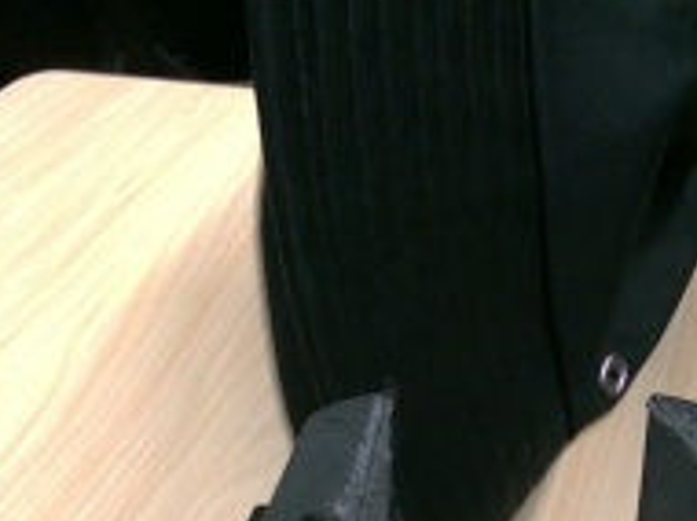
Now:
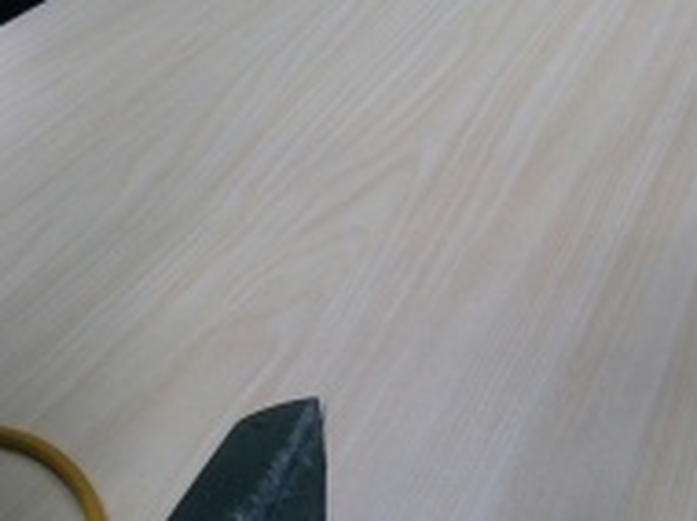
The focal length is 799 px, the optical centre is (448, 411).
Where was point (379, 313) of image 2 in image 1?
out of view
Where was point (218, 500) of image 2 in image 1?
on the gripper
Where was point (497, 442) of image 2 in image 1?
out of view
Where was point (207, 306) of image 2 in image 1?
out of view
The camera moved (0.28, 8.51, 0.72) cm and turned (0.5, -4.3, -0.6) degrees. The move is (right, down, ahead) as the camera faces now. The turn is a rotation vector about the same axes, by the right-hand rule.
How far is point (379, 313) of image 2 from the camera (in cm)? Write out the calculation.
In image 1: out of view, so can't triangulate
Depth by eye ≈ 27.6 cm
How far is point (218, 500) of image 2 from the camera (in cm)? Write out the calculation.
In image 1: it moves with the camera, so can't triangulate
Depth by eye ≈ 7.9 cm
